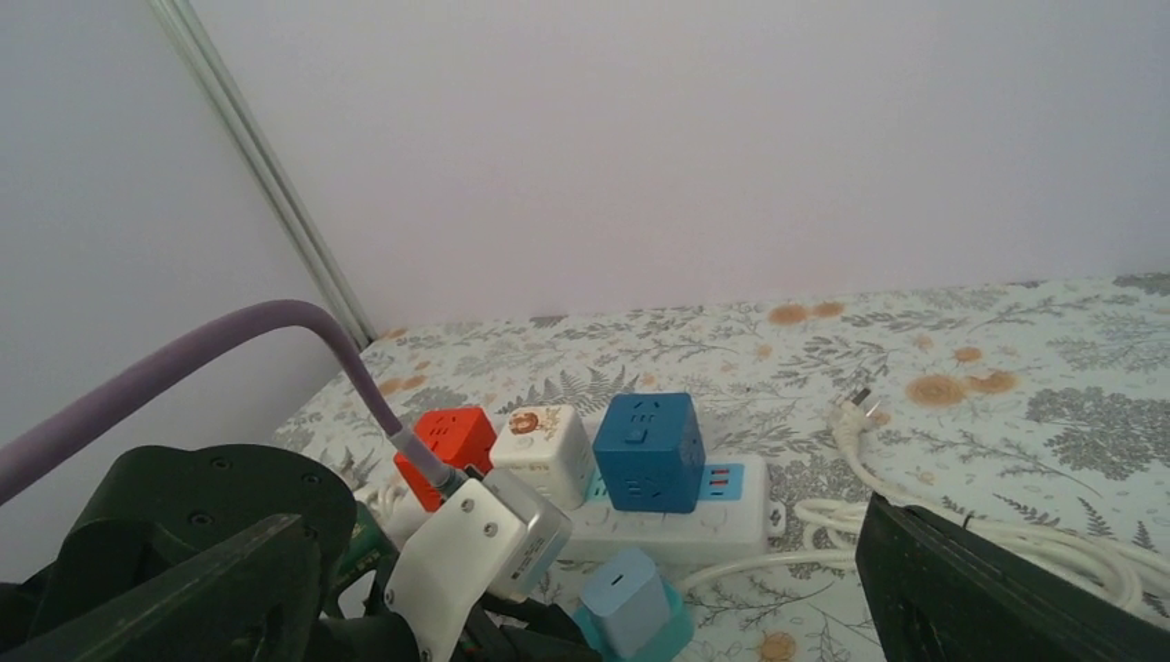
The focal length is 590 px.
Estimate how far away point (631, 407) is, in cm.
41.9
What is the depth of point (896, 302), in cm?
58.0
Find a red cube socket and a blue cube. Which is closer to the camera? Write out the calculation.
Red cube socket: pixel (457, 433), depth ≈ 45.7 cm
Blue cube: pixel (647, 444), depth ≈ 38.0 cm
Compare the depths: 38.0 < 45.7
Closer: blue cube
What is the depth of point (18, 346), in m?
0.575
